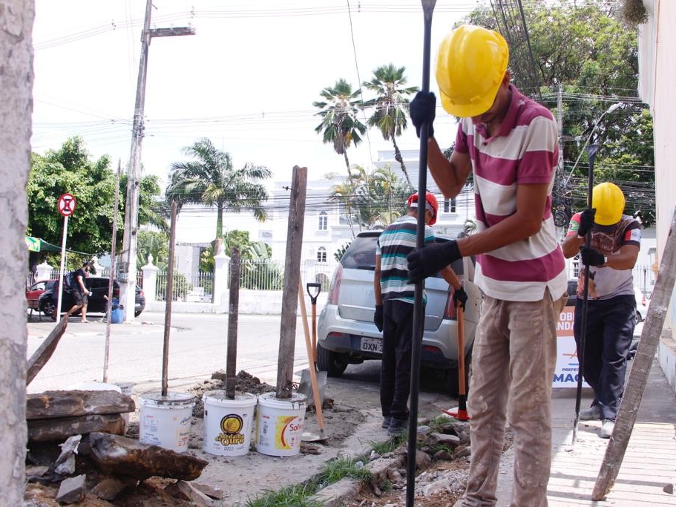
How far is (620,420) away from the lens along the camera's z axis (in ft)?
11.1

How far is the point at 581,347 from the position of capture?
523cm

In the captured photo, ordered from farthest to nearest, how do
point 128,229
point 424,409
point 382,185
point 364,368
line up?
point 382,185 → point 128,229 → point 364,368 → point 424,409

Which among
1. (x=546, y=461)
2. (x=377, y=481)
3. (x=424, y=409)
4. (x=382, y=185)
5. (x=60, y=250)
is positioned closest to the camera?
(x=546, y=461)

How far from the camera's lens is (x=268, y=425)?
445cm

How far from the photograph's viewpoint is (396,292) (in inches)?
217

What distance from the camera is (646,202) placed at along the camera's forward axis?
29012mm

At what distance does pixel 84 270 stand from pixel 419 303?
1712 cm

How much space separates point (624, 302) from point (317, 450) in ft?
9.38

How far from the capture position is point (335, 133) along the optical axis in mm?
33419

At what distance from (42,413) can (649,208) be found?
100 ft

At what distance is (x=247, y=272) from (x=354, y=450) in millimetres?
23641

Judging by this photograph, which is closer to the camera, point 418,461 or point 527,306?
point 527,306

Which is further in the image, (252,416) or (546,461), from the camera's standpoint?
(252,416)

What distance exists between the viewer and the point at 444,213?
152ft

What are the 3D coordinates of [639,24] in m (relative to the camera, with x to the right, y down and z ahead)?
(6.39, -4.86, 13.70)

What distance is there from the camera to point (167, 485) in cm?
352

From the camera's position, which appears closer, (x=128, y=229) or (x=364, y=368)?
(x=364, y=368)

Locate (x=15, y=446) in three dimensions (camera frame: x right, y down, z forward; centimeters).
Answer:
(-78, 47, 160)

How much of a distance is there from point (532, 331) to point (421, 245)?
1.90 ft

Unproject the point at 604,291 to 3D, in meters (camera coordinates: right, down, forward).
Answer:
(2.28, 0.32, 5.53)

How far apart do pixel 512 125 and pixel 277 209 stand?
4167cm

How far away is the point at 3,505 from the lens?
61.7 inches
